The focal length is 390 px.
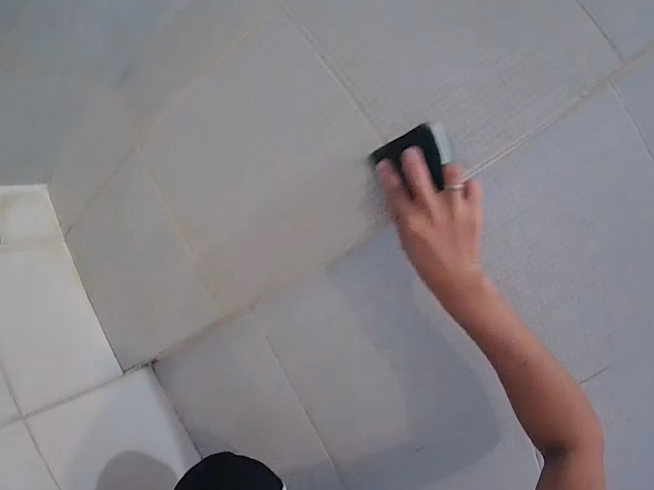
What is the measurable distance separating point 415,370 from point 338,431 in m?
0.160

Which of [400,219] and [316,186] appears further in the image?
[316,186]

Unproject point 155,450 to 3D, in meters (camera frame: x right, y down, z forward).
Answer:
(-0.299, 0.384, 0.584)

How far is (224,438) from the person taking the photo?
0.622 metres

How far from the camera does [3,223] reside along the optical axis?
0.535 m

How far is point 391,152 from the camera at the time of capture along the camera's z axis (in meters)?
0.392

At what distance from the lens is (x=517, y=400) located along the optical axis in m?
0.321

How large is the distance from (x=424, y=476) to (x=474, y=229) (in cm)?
37.6

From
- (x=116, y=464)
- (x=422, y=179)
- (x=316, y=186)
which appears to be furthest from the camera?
(x=116, y=464)

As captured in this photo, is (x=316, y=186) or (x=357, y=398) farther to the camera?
(x=357, y=398)

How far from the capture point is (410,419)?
19.54 inches

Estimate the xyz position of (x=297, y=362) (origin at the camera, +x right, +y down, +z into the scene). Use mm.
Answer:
(-41, 177, 563)

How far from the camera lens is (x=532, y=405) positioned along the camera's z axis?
0.305 metres

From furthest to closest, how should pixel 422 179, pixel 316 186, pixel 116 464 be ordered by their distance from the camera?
1. pixel 116 464
2. pixel 316 186
3. pixel 422 179

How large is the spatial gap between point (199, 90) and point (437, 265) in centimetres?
38.6

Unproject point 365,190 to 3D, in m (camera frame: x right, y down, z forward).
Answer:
(0.044, -0.059, 0.423)

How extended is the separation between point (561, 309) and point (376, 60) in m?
0.369

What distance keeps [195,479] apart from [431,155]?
438 mm

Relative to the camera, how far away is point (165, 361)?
663 mm

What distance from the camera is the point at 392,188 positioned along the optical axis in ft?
1.260

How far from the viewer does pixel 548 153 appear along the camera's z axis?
0.402 metres

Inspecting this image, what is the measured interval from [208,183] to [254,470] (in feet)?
1.261

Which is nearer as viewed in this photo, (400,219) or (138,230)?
(400,219)
